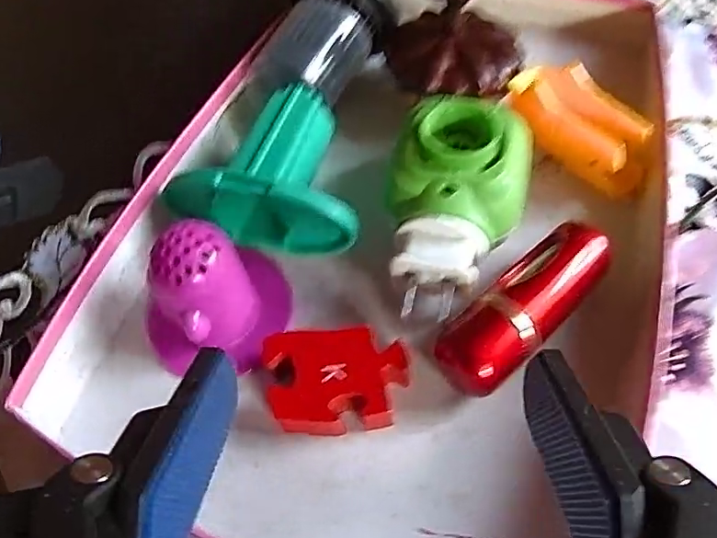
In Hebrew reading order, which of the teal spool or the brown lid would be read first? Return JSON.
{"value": "the brown lid"}
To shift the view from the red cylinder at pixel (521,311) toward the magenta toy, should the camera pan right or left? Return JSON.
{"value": "left"}
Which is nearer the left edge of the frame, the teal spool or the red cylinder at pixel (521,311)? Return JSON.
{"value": "the teal spool"}
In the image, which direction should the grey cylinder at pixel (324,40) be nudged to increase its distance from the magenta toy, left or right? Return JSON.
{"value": "right"}
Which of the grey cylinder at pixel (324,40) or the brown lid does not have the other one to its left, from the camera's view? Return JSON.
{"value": "the grey cylinder"}
